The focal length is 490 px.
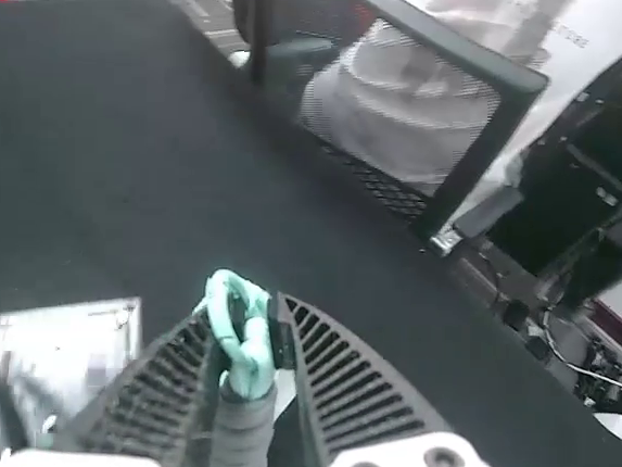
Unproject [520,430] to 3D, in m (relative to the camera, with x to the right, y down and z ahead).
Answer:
(0.182, 0.172, 0.439)

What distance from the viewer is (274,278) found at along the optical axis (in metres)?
0.45

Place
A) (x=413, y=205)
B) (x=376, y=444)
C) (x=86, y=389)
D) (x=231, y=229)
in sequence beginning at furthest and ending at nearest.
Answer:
(x=413, y=205) > (x=231, y=229) > (x=86, y=389) > (x=376, y=444)

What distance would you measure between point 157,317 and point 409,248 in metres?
0.28

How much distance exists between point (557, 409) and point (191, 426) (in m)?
0.47

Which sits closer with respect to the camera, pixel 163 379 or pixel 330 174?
pixel 163 379

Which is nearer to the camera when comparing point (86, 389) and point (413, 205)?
point (86, 389)

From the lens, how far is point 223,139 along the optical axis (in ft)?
1.76

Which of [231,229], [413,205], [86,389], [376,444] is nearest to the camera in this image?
[376,444]

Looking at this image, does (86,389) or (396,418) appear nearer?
(396,418)

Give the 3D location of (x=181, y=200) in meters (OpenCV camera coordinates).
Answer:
(-0.123, -0.031, 0.462)

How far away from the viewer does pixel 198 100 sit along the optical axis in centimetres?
56.6

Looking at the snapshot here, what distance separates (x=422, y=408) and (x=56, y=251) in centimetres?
37.0

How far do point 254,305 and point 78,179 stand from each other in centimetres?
36.9

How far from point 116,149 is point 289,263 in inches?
7.98

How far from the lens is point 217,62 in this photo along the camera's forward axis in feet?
2.05

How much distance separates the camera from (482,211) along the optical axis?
879 millimetres

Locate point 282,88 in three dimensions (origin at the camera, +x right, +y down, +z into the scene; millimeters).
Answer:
(-43, -223, 754)

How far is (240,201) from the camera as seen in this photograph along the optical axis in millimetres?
489

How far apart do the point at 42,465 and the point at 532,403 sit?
1.559 feet

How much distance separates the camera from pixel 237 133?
55.3 cm

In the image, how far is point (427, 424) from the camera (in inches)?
3.43

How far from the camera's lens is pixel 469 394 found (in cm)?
44.3
